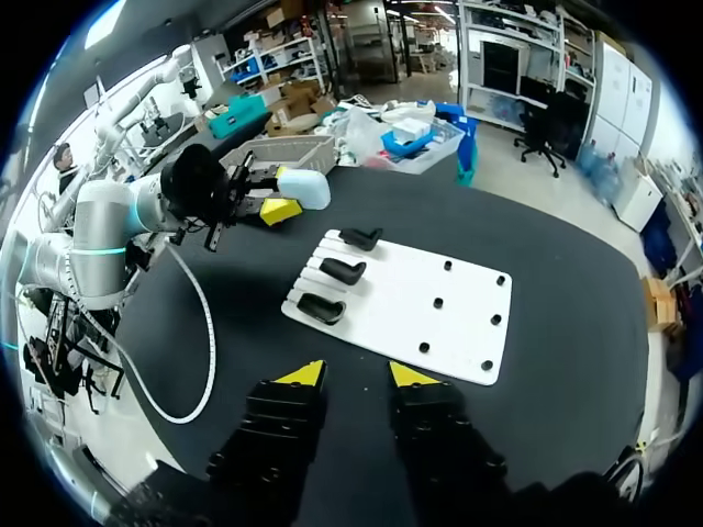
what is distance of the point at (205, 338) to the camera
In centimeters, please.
It's roughly 31.4 centimeters from the lens.
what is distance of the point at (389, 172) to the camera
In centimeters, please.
It's roughly 47.0 centimeters from the lens.
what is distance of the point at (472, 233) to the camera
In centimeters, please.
It's roughly 34.3 centimeters from the lens.
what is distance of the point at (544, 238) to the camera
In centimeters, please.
It's roughly 31.3 centimeters from the lens.
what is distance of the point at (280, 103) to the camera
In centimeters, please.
It's roughly 208.8 centimeters from the lens.
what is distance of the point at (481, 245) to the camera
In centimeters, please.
It's roughly 32.8 centimeters from the lens.
